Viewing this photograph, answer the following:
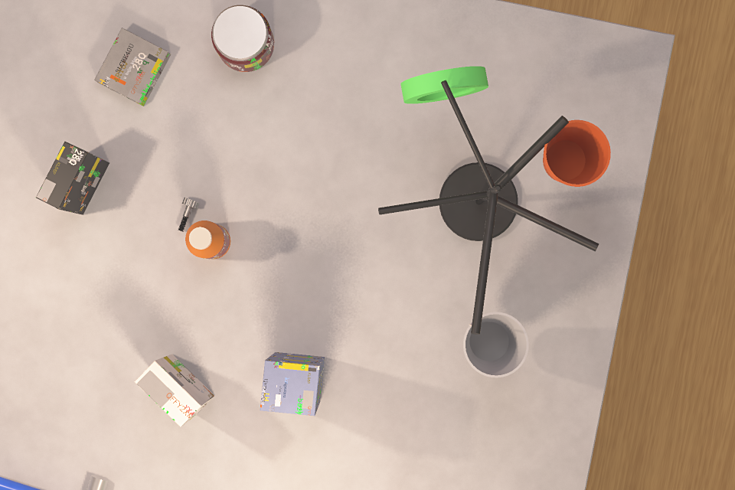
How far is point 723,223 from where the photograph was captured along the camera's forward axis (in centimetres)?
266.6

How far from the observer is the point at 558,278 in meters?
2.00

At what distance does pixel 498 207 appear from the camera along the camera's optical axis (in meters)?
1.99

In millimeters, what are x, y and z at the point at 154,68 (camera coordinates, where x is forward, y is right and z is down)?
(1981, -308, -255)

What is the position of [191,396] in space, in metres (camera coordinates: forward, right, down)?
(1.832, -0.236, 0.202)

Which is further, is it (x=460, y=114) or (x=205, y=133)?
(x=205, y=133)

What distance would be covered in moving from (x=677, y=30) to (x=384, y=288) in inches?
39.84

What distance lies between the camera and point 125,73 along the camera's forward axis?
77.98 inches

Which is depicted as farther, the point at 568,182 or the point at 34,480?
the point at 34,480

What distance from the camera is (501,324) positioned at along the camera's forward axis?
189.9cm

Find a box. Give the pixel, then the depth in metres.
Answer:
(72,179), 1.846 metres

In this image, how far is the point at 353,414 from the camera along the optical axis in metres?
2.00

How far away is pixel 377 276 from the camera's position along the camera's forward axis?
2.00m

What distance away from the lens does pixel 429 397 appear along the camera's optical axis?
199.8cm

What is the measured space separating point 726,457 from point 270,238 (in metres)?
1.14

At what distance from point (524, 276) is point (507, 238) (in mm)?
61

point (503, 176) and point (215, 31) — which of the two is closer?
point (503, 176)

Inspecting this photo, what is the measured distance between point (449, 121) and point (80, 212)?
55.2 centimetres
